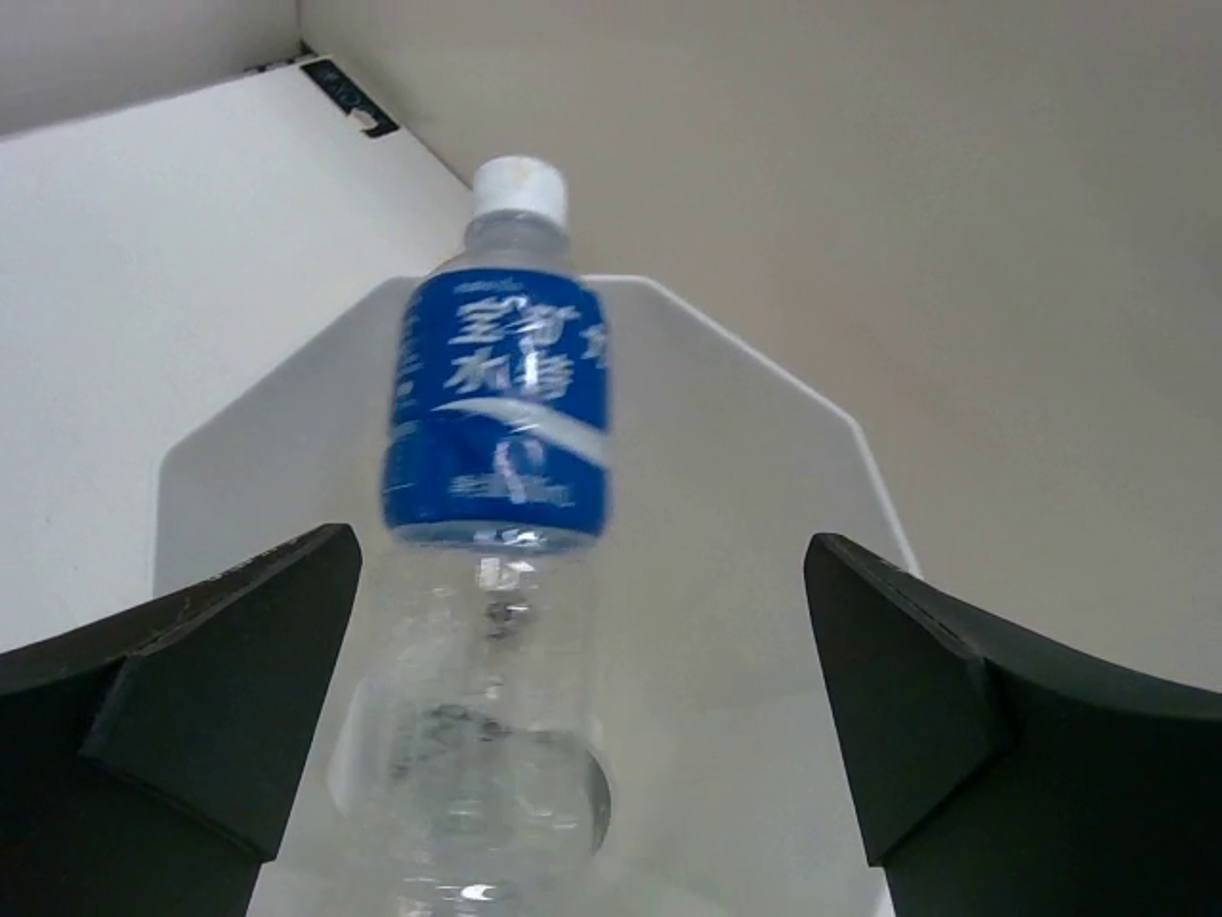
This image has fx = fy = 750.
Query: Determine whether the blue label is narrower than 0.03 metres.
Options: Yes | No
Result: No
